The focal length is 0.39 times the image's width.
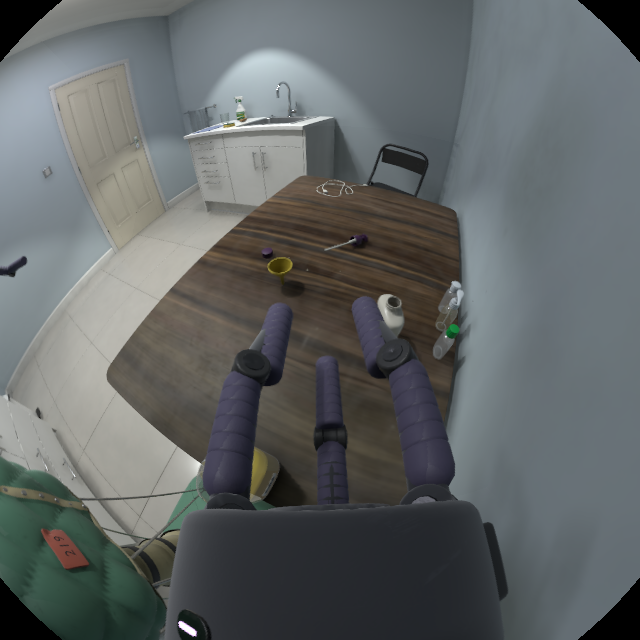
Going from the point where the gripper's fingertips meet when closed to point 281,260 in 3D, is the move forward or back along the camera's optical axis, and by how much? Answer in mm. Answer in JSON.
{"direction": "forward", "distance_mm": 449}

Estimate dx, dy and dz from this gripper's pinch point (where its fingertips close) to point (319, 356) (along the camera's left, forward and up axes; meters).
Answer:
(0.003, 0.357, -0.060)

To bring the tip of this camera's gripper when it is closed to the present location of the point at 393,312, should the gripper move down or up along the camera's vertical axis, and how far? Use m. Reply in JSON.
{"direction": "up", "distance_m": 0.025}

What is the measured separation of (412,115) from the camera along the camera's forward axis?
4.565 ft

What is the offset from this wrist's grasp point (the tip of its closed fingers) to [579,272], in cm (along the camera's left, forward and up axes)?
(-26.6, 2.1, 6.1)

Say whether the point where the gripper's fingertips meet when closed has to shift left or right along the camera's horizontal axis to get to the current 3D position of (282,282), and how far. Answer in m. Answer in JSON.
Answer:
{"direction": "left", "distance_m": 0.094}

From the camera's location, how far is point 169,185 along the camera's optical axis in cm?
235.8

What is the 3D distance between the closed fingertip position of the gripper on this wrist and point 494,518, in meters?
0.264

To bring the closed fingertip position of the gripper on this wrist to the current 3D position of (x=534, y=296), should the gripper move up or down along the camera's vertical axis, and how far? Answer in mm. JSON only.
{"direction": "up", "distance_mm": 43}

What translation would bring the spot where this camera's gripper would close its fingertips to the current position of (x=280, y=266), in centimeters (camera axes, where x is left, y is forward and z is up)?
(9.8, 45.3, 14.1)

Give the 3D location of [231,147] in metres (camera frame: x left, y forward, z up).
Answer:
(0.744, 1.637, 1.450)

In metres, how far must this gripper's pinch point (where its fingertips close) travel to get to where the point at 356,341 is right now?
0.385

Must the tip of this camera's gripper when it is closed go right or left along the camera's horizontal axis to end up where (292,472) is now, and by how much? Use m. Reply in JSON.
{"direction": "left", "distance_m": 0.048}

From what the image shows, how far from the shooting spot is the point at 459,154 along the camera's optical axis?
1.086 metres

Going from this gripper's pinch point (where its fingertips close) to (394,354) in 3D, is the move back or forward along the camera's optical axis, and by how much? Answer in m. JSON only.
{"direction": "back", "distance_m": 0.047}

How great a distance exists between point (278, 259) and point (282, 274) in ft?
0.178

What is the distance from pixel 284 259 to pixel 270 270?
4.5 cm

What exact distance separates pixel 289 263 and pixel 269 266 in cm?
4.8

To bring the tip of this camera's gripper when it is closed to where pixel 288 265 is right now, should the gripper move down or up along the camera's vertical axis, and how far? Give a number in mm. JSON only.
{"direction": "up", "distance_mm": 141}

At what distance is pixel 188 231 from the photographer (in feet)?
7.008
